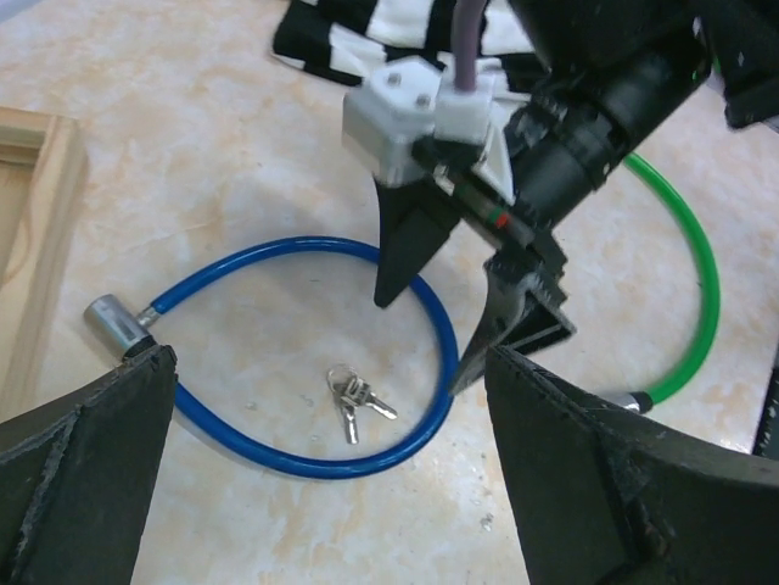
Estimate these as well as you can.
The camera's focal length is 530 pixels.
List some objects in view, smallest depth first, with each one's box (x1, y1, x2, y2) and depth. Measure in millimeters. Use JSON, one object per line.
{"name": "blue cable lock", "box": [86, 236, 459, 480], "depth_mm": 327}
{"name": "silver key", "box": [337, 401, 359, 445], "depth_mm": 361}
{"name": "silver key", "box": [334, 375, 398, 420], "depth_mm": 367}
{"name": "black and white checkered cloth", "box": [273, 0, 545, 94], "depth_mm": 488}

